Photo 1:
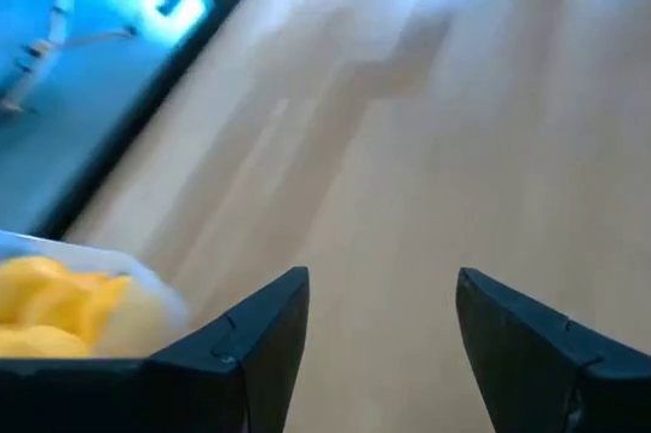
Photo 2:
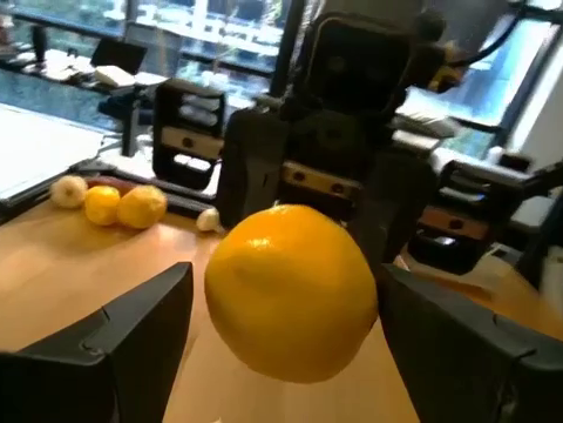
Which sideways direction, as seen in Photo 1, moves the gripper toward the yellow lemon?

left

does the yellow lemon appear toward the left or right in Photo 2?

left

